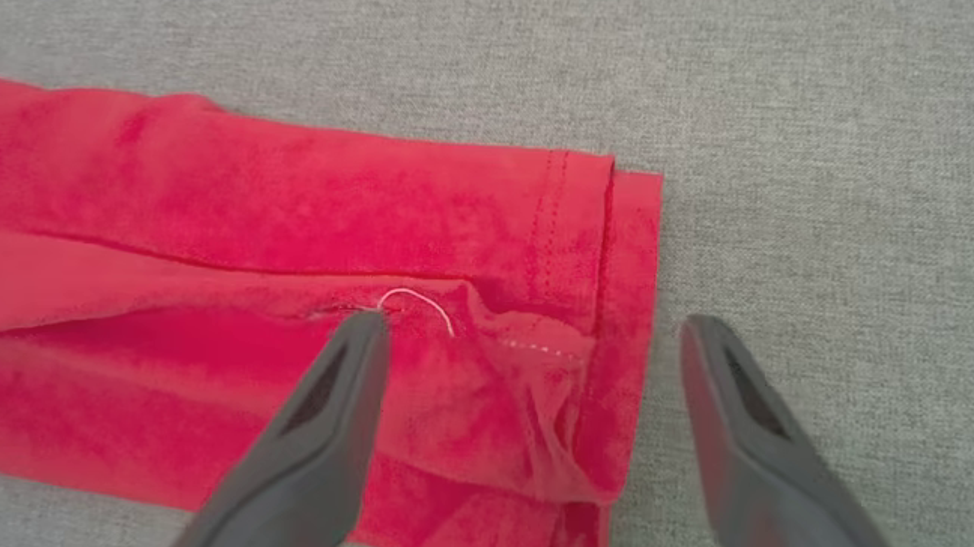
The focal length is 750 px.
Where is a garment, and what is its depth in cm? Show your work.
Location: (53, 271)
Opposite edges: (58, 483), (119, 91)
Apparent span = √((119 - 58)² + (483 - 91)²) = 397 px
Real span ≈ 11.7 cm
Distance = focal length · real span / apparent span = 750 · 11.7 / 397 = 22.1 cm
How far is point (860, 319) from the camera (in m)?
0.187
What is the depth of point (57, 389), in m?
0.211
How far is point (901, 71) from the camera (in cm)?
21.0
